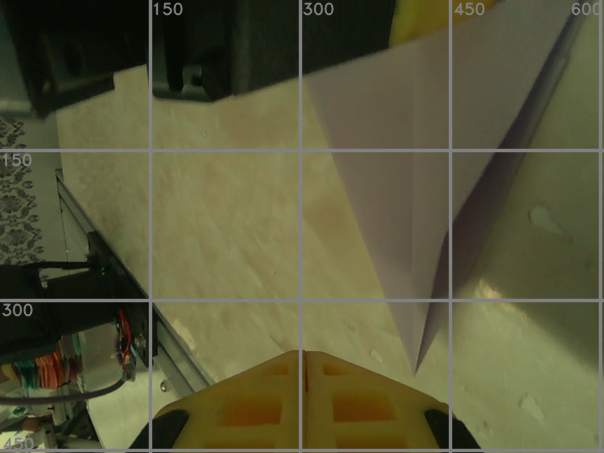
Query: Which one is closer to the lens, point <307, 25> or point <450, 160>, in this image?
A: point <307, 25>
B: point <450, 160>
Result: A
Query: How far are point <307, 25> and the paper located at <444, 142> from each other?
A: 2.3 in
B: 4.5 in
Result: A
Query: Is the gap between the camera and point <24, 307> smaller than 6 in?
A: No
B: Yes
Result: A
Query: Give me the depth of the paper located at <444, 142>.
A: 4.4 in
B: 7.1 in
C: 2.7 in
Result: A
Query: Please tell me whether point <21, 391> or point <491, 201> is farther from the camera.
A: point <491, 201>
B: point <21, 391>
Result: B
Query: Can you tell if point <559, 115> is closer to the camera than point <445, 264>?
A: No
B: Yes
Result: B
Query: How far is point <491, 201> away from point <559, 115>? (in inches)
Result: 1.0 in
